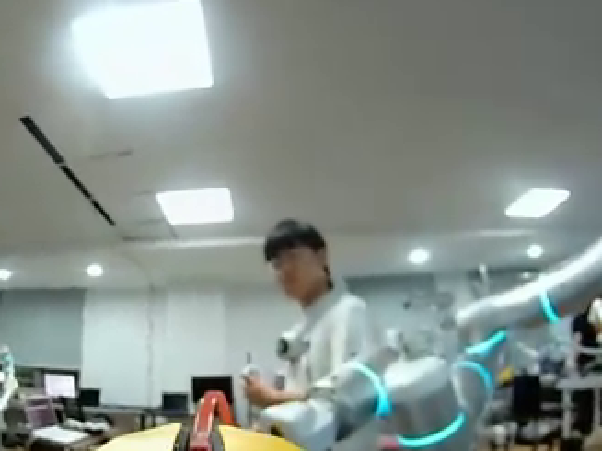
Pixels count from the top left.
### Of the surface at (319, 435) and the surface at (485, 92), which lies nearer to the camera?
Of the surface at (319, 435) and the surface at (485, 92), the camera is closer to the surface at (319, 435).

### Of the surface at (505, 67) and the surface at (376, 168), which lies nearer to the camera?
Of the surface at (505, 67) and the surface at (376, 168), the camera is closer to the surface at (505, 67).

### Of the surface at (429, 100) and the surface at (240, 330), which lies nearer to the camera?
Of the surface at (429, 100) and the surface at (240, 330), the camera is closer to the surface at (429, 100).

